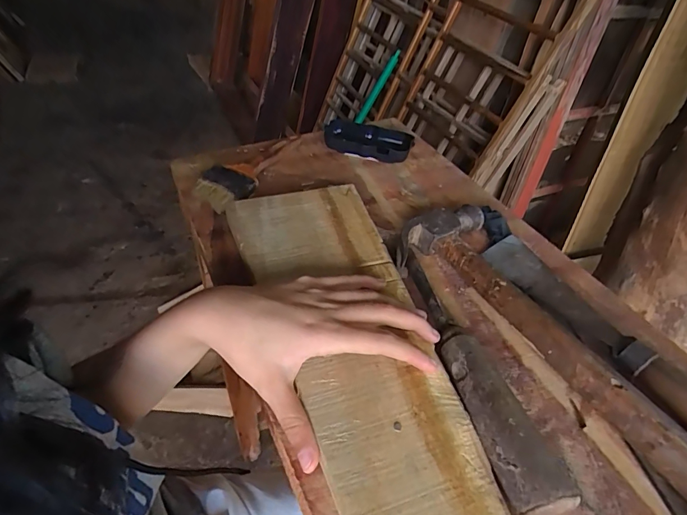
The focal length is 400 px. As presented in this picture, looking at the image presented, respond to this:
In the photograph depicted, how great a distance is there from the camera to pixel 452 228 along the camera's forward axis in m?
0.380

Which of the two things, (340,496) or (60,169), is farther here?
(60,169)

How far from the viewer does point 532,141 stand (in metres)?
1.301

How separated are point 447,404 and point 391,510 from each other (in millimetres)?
74

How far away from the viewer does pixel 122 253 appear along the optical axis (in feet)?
5.173

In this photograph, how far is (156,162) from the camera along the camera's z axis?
203.0 centimetres

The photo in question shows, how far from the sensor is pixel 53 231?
5.925 ft

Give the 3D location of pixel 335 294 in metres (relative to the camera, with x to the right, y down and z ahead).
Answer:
(-0.005, 0.027, 0.285)

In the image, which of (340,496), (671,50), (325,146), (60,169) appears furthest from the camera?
(60,169)

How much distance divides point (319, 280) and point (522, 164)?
1.283m

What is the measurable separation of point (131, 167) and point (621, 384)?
87.36 inches

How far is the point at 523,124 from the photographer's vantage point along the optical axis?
1218 millimetres

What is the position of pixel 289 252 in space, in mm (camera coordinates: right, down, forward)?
(-46, -5, 344)

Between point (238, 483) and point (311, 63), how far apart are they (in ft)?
6.415

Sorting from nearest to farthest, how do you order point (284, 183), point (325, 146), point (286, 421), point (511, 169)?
1. point (286, 421)
2. point (284, 183)
3. point (325, 146)
4. point (511, 169)

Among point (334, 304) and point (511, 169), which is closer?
point (334, 304)

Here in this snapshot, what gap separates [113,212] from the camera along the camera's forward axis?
70.65 inches

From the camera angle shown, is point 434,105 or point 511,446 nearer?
point 511,446

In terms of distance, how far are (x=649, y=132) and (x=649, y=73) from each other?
0.522 feet

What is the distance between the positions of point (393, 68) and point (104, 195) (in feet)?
4.675

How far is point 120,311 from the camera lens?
1.423m

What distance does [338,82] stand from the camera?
1882 mm

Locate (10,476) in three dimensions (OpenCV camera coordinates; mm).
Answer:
(-158, 104, 190)
